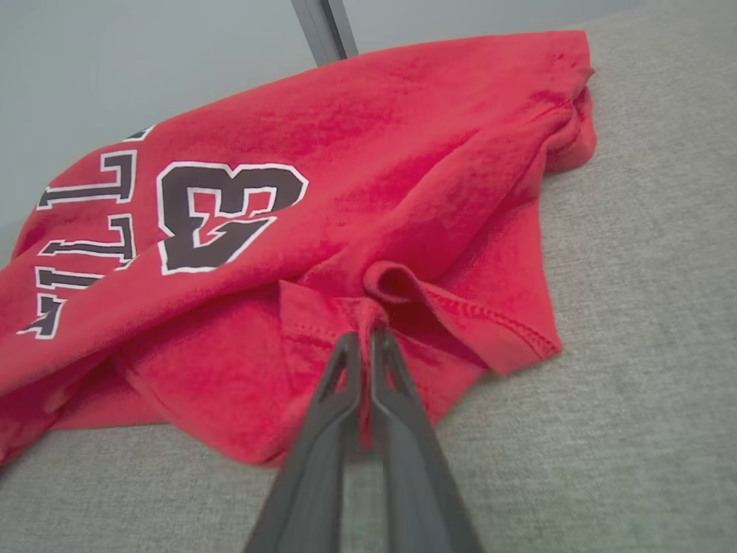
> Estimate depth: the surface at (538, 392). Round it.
10 centimetres
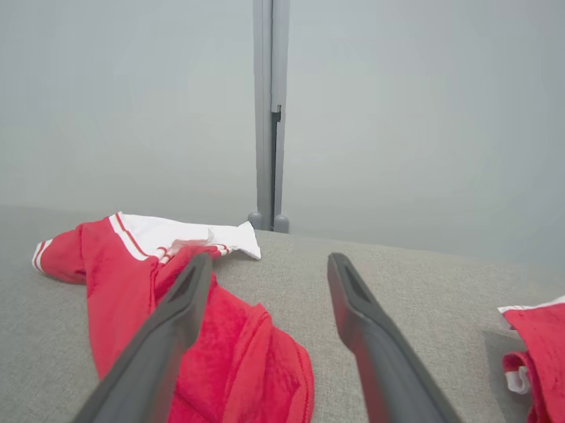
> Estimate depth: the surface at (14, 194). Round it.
90 centimetres
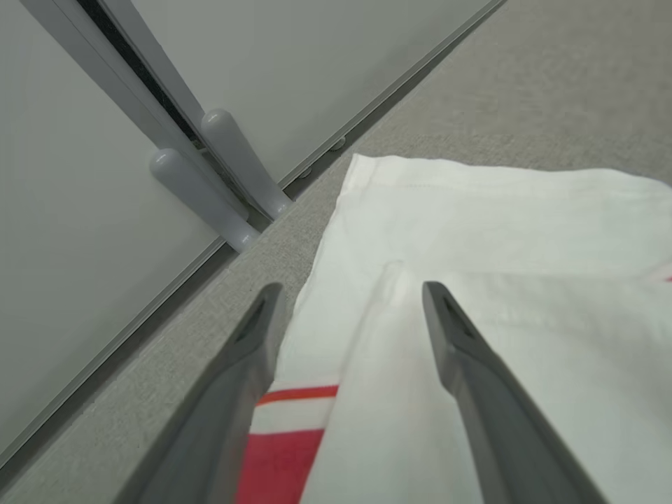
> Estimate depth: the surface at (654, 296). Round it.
11 centimetres
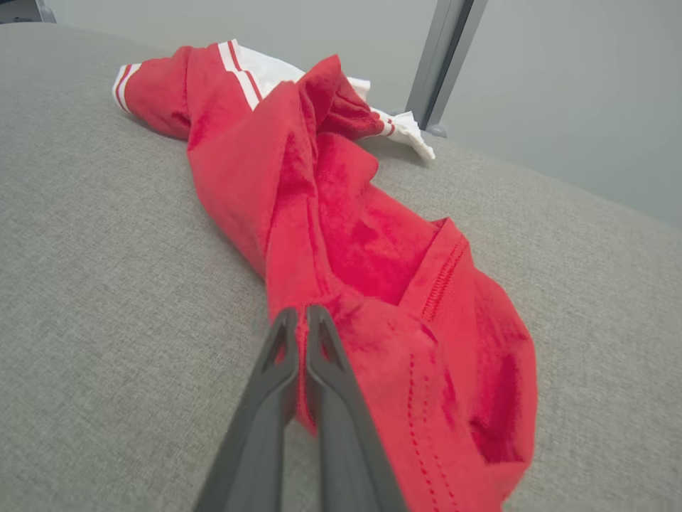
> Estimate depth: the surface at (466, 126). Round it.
63 centimetres
